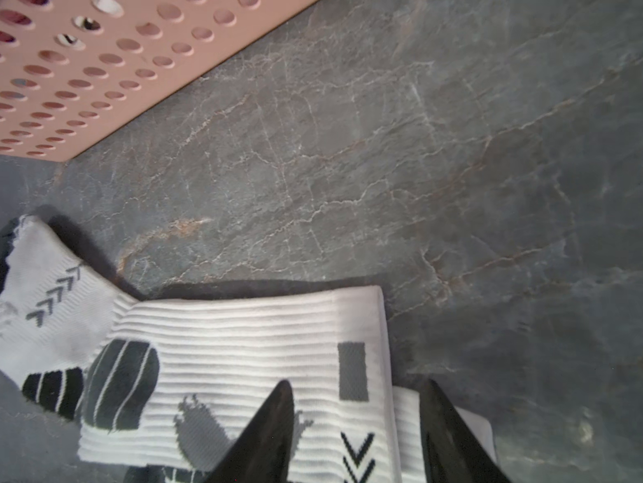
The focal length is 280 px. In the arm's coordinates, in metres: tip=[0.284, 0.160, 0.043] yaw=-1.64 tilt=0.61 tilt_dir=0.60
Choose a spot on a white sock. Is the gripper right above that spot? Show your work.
White sock: pixel (191, 363)
Spot straight below the gripper: (376, 370)
Offset right in the image ≈ -0.103 m
Offset up in the image ≈ -0.012 m (measured in the arm's xy plane; from this camera angle, the point appears above the landing spot)
Image right, in the arm's axes = (cos(yaw), sin(yaw)) = (cos(-1.64), sin(-1.64)) = (-0.069, -0.998)
Image up, in the arm's axes = (-sin(yaw), cos(yaw)) = (0.998, -0.069)
Move = offset right * image right + offset up * image up = -0.103 * (-0.069, -0.998) + (-0.012) * (0.998, -0.069) = (-0.005, 0.104) m
Target = tip + move = (0.284, 0.160) + (-0.005, 0.104) = (0.279, 0.264) m
Distance to move = sqrt((-0.005)^2 + 0.104^2) = 0.104 m
Lined up (within 0.02 m)? 0.104 >= 0.02, so no
